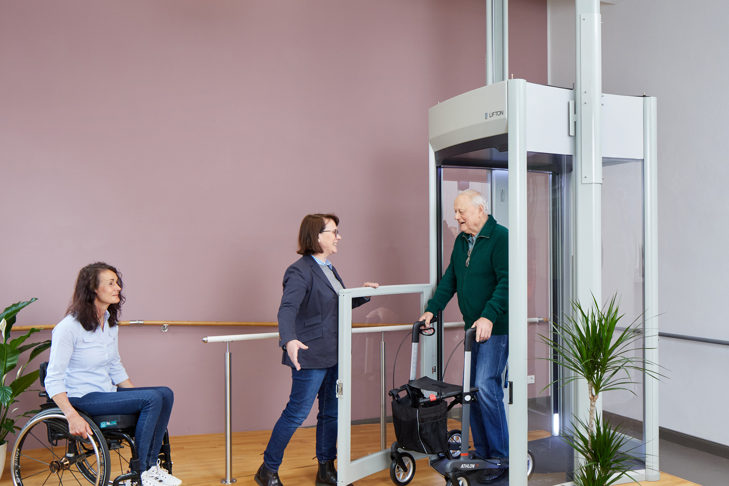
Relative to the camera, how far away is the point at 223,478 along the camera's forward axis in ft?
12.0

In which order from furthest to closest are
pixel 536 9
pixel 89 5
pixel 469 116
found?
pixel 536 9
pixel 89 5
pixel 469 116

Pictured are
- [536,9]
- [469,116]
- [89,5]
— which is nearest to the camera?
[469,116]

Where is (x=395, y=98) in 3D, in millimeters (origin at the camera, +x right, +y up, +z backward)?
(239, 1100, -5141)

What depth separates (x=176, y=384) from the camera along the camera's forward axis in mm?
4469

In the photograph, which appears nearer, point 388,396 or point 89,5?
point 388,396

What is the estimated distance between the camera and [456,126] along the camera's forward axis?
3.50 metres

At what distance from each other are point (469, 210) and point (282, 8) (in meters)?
2.27

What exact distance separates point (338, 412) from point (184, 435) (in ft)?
5.23

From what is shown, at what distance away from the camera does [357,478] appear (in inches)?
135

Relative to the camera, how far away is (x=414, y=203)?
17.0ft

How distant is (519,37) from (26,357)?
4.43 m

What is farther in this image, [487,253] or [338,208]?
[338,208]

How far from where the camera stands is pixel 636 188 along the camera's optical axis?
3.46 m

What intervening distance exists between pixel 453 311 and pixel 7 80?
300 cm

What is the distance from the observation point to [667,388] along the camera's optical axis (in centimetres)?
482

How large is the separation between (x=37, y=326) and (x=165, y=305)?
0.75 m

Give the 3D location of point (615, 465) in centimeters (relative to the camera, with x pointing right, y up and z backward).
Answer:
(115, -101, -302)

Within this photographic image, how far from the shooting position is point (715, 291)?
14.7ft

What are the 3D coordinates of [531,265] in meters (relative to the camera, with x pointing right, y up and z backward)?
(0.83, -0.11, -3.33)

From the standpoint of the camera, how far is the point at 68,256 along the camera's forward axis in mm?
4249

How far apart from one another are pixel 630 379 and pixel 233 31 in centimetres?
336

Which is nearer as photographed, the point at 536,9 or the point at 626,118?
the point at 626,118
